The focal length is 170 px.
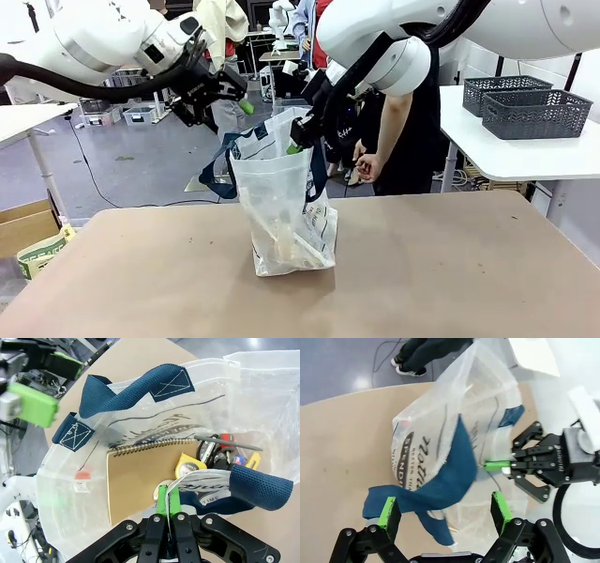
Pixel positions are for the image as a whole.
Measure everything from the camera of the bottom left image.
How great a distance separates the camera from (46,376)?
2.02 meters

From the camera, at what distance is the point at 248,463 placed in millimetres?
317

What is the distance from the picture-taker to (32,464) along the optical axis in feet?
7.39

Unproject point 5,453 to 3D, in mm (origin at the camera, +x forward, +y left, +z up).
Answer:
(2689, 3108, 18)

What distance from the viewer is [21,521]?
79.1cm

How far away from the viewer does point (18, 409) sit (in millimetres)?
82

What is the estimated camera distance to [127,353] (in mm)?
525

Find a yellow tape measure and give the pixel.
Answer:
(190,467)

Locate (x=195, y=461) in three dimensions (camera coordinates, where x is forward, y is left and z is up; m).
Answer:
(0.319, -0.087, -0.015)

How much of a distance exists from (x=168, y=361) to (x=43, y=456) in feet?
7.63

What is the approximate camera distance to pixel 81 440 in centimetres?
17.5

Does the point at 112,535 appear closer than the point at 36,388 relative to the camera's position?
Yes

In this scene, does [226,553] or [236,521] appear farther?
[236,521]

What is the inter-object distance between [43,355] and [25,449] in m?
3.15

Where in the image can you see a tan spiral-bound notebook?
(136,479)

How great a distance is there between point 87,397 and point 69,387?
2.44 m

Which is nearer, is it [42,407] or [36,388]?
[42,407]

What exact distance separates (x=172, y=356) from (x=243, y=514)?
1.531 ft

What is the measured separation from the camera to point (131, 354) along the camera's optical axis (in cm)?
51.7
